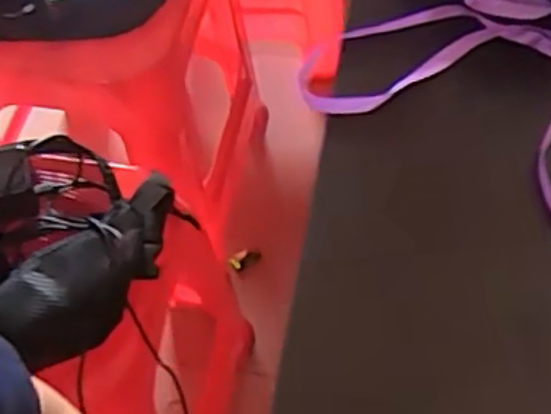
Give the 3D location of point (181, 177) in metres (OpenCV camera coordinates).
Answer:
(-0.114, -0.036, 0.990)

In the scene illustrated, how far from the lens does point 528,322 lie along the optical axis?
17.21 inches

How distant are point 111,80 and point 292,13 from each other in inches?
23.12

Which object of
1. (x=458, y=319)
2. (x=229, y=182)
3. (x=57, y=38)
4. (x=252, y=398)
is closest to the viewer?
(x=458, y=319)

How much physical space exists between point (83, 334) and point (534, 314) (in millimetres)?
400

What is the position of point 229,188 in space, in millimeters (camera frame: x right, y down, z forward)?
(-78, -31, 1378)

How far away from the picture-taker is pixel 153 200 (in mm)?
771

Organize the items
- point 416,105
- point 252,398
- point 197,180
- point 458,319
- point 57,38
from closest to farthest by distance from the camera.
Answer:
point 458,319, point 416,105, point 57,38, point 197,180, point 252,398

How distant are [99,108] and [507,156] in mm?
562

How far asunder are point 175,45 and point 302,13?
0.514 metres

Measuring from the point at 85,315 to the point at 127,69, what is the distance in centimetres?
33.2

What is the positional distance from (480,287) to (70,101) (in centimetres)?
61.1

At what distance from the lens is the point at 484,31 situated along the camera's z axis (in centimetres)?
50.7

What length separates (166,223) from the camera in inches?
30.41

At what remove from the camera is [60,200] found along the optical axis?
797 millimetres

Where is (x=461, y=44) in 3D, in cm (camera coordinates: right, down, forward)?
(11.6, -10.2, 50.9)

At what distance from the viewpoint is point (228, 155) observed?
4.554 feet

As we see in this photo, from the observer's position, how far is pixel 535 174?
469 mm

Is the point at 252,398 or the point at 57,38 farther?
the point at 252,398

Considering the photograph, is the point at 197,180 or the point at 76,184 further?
the point at 197,180

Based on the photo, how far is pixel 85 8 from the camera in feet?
3.018

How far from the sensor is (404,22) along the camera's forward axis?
0.514 meters
